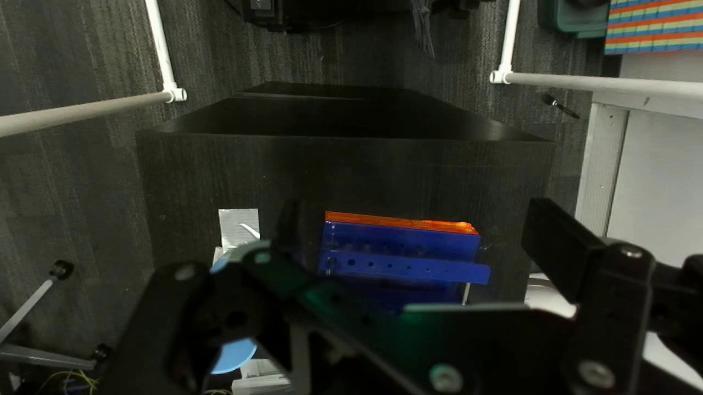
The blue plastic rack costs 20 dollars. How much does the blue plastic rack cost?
The blue plastic rack costs 20 dollars.
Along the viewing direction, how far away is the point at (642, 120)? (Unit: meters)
About 1.28 m.
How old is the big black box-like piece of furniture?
The photo can't show its age, so I can't tell.
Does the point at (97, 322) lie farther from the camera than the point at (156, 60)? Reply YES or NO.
YES
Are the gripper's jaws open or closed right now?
They look open.
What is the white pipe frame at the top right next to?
It is next to a stack or panel with blue, orange and yellow stripes.
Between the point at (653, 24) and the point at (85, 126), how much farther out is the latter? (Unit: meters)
0.30 m.
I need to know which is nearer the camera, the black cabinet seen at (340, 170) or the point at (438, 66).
The black cabinet seen at (340, 170) sits closer.
